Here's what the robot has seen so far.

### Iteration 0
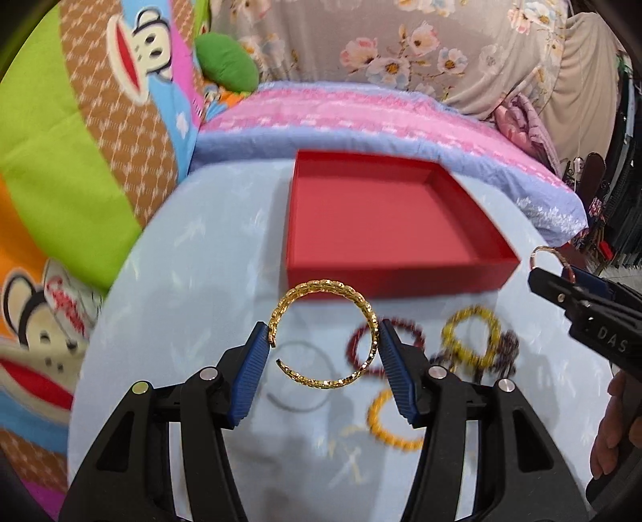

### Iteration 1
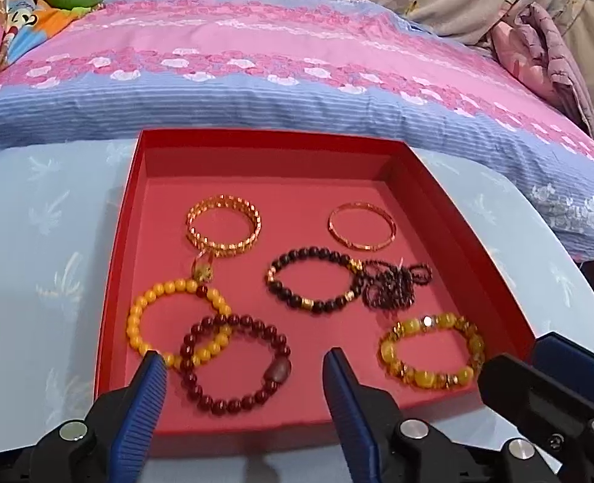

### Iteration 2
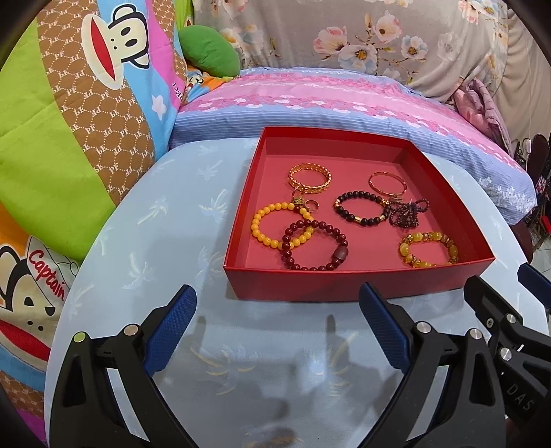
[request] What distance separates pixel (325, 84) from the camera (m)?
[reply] 0.637 meters
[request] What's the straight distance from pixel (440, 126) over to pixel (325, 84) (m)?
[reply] 0.428 meters
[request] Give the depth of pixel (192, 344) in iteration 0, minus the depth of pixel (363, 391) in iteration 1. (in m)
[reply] 0.089 meters
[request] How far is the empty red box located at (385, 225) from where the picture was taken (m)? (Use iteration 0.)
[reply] 0.305 meters
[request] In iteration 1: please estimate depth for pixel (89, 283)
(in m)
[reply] 0.224 meters
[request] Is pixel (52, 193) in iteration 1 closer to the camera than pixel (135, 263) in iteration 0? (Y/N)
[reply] N
